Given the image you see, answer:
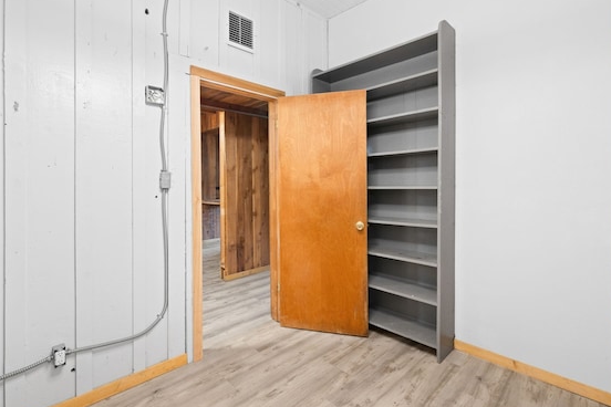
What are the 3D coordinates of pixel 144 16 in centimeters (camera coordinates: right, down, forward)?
(-100, -116, 186)

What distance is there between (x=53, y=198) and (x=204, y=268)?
3263 mm

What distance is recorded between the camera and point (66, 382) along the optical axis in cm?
166

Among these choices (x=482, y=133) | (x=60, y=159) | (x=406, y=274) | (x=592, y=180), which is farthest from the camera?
(x=406, y=274)

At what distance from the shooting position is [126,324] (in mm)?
1863

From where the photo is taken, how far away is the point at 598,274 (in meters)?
1.90

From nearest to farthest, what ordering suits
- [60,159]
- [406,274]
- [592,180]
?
[60,159] < [592,180] < [406,274]

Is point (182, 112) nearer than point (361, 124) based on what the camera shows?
Yes

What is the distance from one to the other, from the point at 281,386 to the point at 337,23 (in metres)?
3.12

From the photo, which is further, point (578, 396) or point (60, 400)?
point (578, 396)

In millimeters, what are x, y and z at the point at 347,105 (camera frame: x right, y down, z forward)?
(326, -788, 2533)

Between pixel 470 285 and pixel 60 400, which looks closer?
pixel 60 400

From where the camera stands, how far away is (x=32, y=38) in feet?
4.86

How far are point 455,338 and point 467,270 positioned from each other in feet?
1.73

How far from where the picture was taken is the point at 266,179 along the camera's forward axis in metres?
4.58

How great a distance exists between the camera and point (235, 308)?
3.18 m

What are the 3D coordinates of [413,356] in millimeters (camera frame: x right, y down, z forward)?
(761, 1089, 2345)

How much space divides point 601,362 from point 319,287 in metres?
1.74

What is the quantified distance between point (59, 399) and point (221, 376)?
0.87m

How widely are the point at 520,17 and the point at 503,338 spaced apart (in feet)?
6.95

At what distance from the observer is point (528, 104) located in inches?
81.8

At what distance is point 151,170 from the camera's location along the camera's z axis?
1.93 m

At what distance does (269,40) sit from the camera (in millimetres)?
2602
